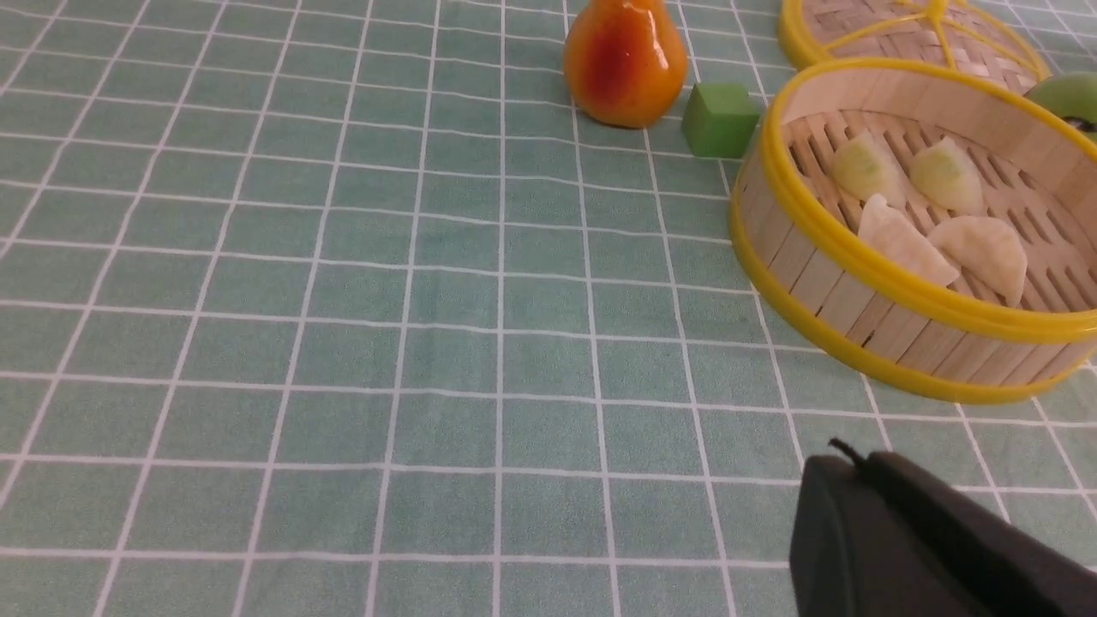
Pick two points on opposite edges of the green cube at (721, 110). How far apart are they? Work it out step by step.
Actual size ≈ 4.7 cm
Edges: (721, 83), (721, 157)
Size in the image = 157 − 83 = 74 px
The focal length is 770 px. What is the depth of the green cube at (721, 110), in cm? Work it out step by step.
Depth = focal length × actual size / size in the image = 770 × 4.7 / 74 = 48.9 cm
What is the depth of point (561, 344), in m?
0.393
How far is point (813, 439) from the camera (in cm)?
37.8
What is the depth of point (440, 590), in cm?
30.6
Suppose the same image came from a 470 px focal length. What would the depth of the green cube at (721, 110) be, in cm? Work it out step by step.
Depth = focal length × actual size / size in the image = 470 × 4.7 / 74 = 29.9 cm
